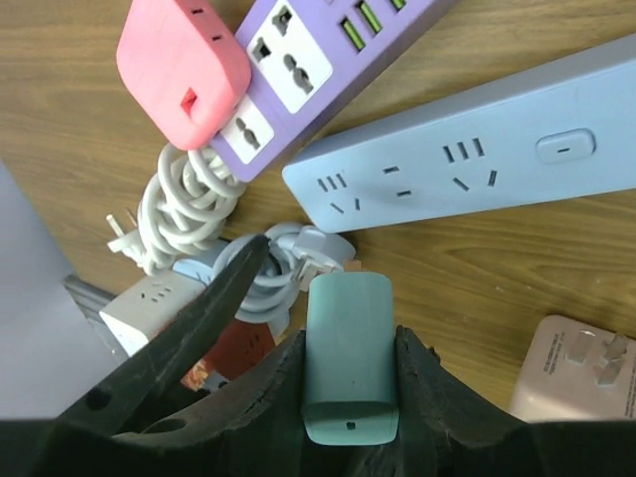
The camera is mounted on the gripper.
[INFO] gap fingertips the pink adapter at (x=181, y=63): 5.7 inches.
